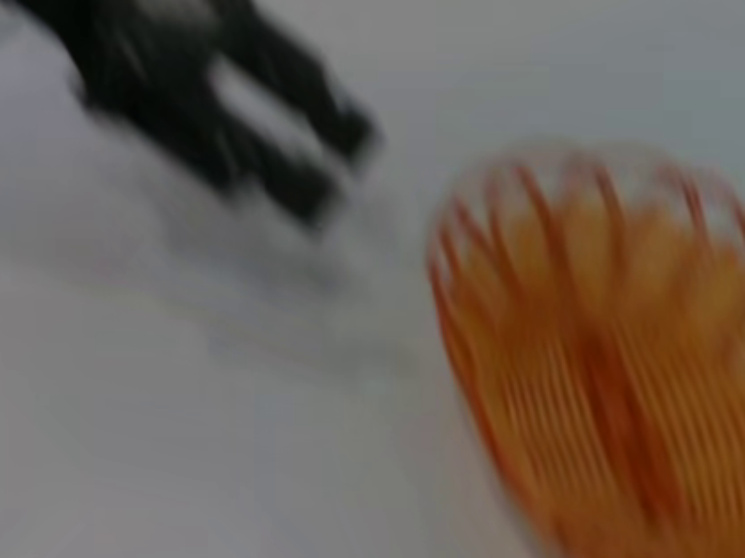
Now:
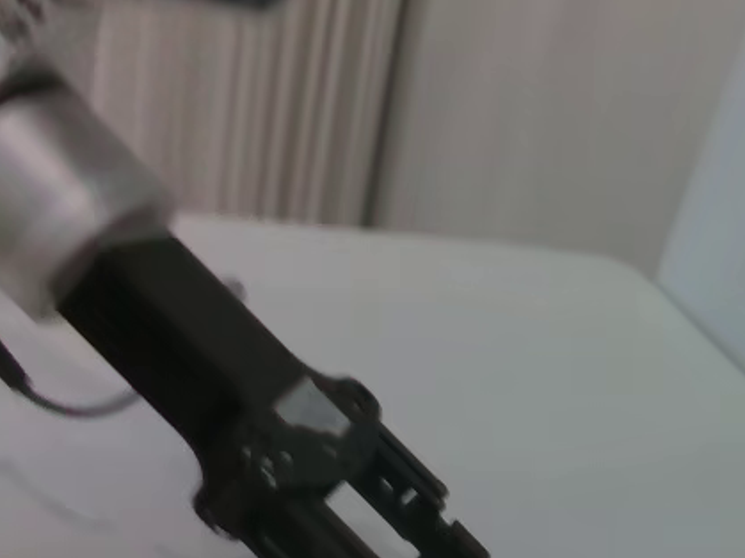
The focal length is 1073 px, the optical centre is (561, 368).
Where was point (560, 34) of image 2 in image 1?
out of view
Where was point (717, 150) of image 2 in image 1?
out of view
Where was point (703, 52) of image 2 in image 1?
out of view
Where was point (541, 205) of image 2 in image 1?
out of view
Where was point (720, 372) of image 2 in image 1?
out of view
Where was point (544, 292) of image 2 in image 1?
out of view
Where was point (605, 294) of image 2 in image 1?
out of view
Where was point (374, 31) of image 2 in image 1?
out of view
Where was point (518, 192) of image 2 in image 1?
out of view
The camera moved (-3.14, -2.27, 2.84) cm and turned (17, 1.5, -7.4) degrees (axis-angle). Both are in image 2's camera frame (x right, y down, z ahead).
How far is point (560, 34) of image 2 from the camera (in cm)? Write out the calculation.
In image 1: out of view, so can't triangulate
Estimated depth ≈ 130.9 cm
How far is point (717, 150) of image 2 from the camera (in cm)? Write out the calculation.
In image 1: out of view, so can't triangulate
Estimated depth ≈ 69.8 cm
